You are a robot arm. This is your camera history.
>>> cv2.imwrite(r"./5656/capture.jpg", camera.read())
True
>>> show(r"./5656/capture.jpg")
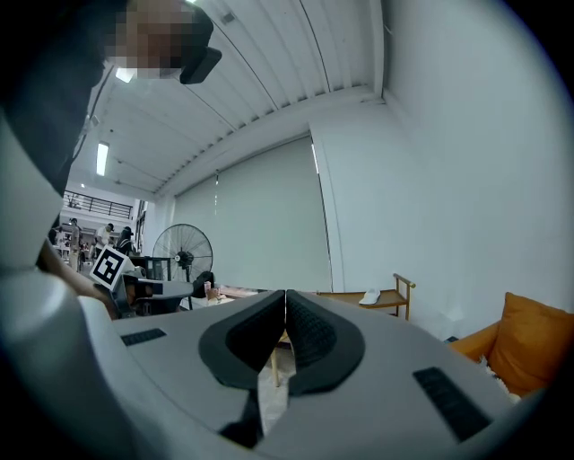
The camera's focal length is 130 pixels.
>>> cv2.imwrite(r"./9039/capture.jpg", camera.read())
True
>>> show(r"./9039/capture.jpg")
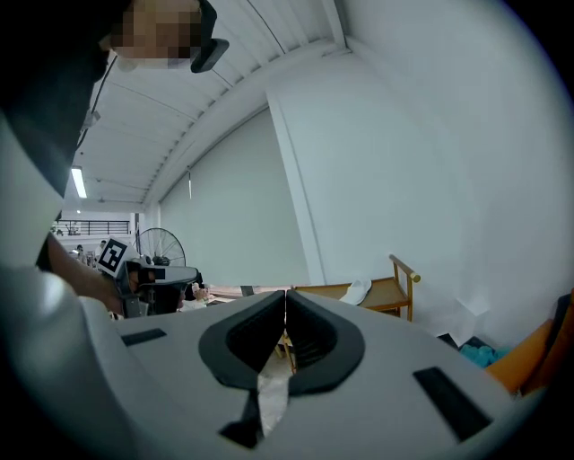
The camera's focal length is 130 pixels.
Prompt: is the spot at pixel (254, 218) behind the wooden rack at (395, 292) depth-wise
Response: yes

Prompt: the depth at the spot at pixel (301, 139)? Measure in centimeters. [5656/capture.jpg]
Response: Roughly 157 centimetres from the viewpoint.

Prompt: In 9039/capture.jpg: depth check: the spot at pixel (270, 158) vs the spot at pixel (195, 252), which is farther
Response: The spot at pixel (195, 252), it's more distant.

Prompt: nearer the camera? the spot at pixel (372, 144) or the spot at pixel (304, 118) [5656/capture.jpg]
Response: The spot at pixel (372, 144) is in front.

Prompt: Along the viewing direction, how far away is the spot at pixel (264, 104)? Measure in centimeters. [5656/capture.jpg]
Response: 135 centimetres, roughly.

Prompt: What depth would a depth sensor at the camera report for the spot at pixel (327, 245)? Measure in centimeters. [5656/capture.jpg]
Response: Close to 129 centimetres.

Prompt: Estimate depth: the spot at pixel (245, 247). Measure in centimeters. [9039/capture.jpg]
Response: Estimated at 134 centimetres.

